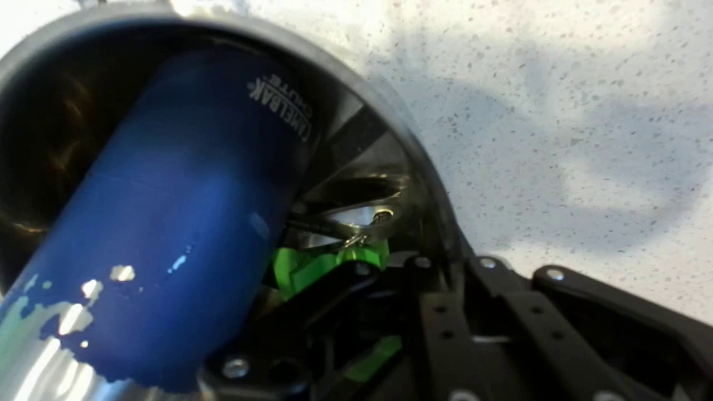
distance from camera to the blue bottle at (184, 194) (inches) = 5
